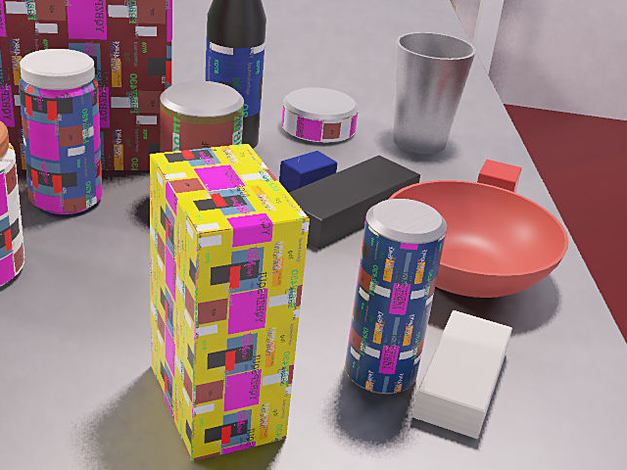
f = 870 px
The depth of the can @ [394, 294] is 568 millimeters.
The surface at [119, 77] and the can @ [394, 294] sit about 388 millimeters from each other.
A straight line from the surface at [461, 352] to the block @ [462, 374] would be 25 millimeters long.
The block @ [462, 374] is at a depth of 604 millimeters.
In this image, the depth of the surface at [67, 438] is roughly 553 millimeters.
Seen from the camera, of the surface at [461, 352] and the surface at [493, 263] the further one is the surface at [493, 263].
